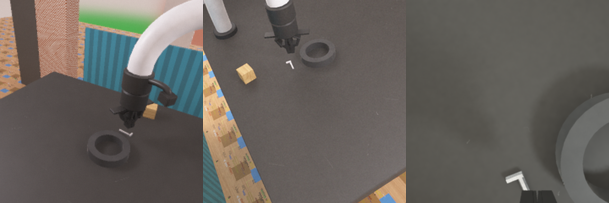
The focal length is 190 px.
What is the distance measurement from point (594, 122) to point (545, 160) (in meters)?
0.06

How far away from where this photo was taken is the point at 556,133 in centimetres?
17.1

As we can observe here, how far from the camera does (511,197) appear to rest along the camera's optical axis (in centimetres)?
18.1

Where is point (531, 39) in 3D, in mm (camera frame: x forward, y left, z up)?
(164, -21, 54)

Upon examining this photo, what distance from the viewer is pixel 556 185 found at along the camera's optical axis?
0.18m

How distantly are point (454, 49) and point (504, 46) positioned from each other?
4.4cm

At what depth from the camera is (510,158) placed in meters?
0.18

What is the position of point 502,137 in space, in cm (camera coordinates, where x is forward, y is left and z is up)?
(17.5, 0.5, -3.3)

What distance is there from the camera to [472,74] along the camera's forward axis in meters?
0.17

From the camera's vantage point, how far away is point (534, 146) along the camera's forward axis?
17.4 cm

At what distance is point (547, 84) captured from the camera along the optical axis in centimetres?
16.7

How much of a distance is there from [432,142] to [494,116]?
0.06m

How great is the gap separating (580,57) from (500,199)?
0.15m

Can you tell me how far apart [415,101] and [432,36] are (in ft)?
0.20

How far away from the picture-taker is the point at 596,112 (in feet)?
0.47

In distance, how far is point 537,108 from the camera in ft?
0.56

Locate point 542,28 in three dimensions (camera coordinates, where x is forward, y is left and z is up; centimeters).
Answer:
(16.2, -3.1, 6.4)

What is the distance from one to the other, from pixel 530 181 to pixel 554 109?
72 mm
